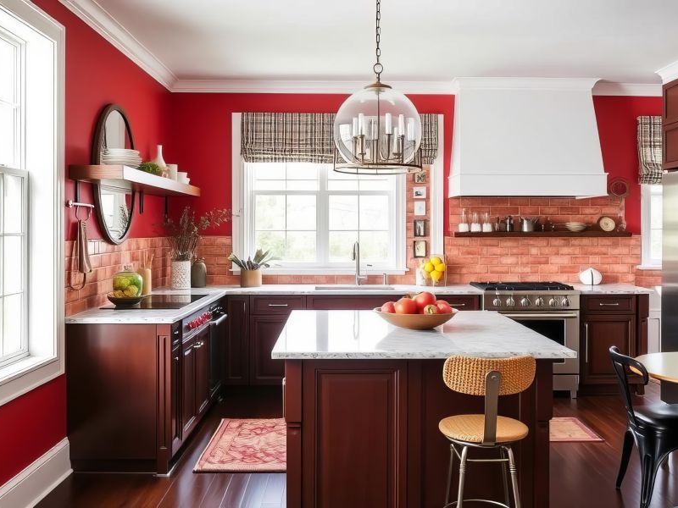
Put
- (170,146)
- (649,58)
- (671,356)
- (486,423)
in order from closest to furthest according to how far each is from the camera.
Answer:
(486,423) → (671,356) → (649,58) → (170,146)

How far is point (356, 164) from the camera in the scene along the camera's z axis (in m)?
2.82

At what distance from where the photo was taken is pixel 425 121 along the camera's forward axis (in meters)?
5.77

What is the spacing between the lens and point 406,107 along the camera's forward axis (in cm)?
278

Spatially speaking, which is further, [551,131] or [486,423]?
[551,131]

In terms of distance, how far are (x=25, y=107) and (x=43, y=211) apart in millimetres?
566

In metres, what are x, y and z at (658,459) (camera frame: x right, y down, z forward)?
(1.54, 0.99, 2.93)

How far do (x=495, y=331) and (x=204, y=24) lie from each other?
285 cm

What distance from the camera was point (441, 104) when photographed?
5.82m

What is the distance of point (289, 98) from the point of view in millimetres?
5857

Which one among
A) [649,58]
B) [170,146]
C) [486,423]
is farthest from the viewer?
[170,146]

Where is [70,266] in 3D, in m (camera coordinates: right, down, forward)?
(-1.58, 0.07, 3.66)

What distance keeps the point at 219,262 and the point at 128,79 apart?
6.25 feet

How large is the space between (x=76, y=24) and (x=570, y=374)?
14.8 feet

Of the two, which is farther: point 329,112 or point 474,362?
point 329,112

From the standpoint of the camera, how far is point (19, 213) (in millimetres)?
3318

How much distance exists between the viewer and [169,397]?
356 centimetres

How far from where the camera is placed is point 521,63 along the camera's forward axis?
199 inches

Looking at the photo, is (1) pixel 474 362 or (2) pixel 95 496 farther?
(2) pixel 95 496

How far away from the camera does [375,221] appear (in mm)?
5982

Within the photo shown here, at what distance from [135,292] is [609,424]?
137 inches

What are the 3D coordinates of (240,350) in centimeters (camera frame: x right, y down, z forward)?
(-85, 83, 532)

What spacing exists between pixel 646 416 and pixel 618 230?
3125 millimetres
